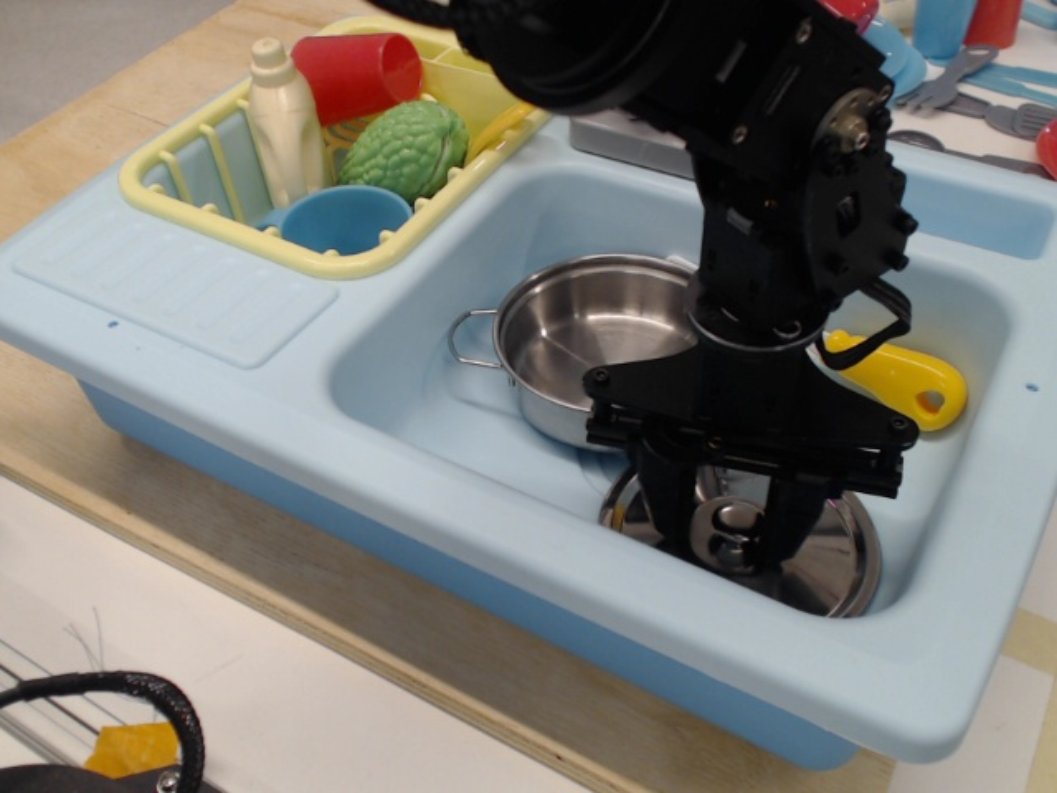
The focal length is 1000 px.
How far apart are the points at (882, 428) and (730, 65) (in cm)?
14.3
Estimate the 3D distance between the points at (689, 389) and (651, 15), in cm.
16.9
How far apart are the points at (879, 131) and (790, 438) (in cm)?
10.8
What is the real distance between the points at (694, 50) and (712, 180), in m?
0.078
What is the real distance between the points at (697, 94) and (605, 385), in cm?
13.4
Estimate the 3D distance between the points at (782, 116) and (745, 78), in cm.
1.5
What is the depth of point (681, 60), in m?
0.192
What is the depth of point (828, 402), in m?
0.311
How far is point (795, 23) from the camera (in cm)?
19.4
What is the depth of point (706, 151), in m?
0.204
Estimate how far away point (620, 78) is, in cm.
18.7
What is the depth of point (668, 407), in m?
0.314
